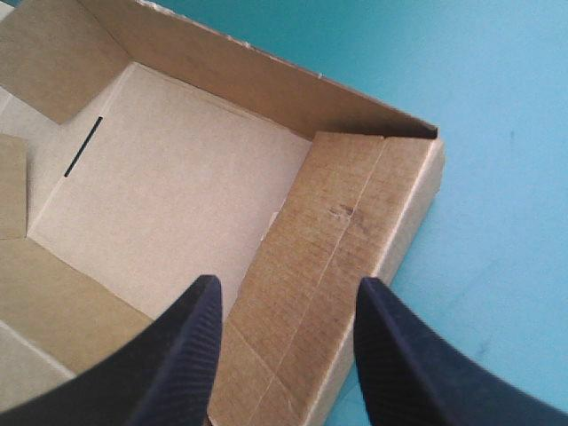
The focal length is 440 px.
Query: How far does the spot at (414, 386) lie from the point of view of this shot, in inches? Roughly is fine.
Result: 3 in
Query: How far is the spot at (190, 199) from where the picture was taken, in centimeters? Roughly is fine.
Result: 35 cm
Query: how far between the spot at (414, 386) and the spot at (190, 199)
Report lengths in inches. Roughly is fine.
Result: 11 in
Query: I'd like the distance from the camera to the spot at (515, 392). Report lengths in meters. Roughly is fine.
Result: 0.07 m
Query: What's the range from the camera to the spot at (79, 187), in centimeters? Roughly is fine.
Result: 37 cm
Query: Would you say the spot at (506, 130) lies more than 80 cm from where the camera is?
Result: no
